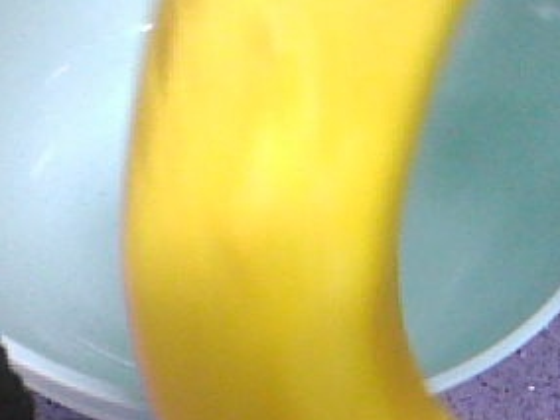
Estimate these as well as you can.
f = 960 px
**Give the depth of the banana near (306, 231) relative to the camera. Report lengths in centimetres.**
Around 11.6 centimetres.

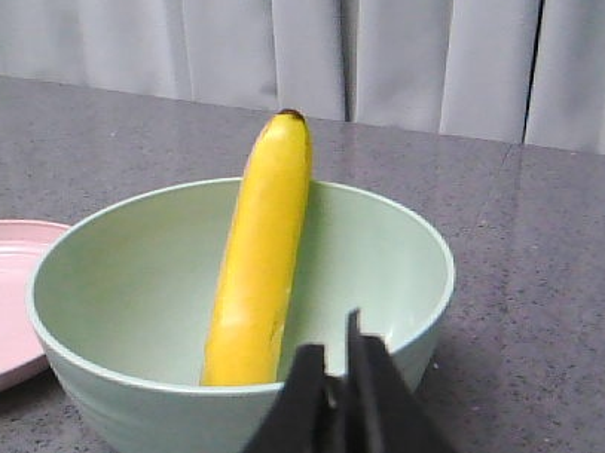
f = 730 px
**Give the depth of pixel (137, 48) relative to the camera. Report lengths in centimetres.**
Around 90.7 centimetres.

